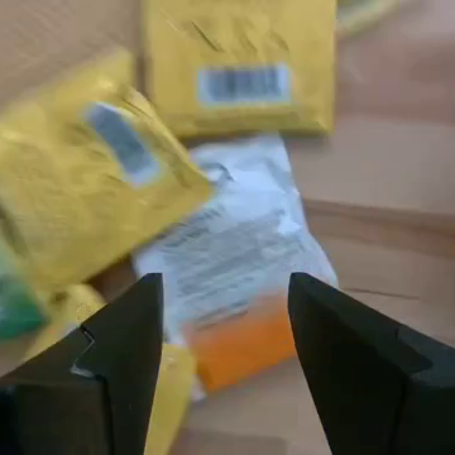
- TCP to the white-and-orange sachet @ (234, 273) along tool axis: 1.4 inches
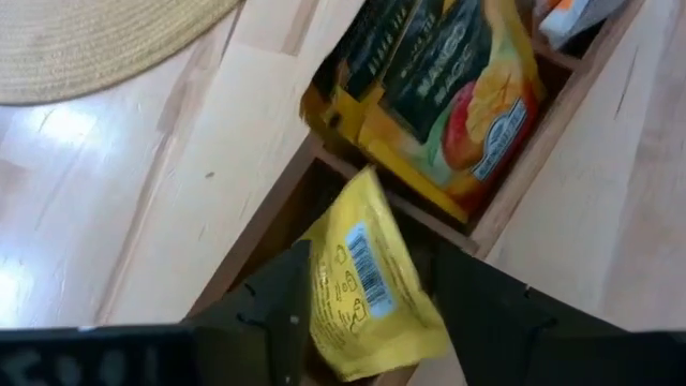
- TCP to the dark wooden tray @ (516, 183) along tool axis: 0.7 inches
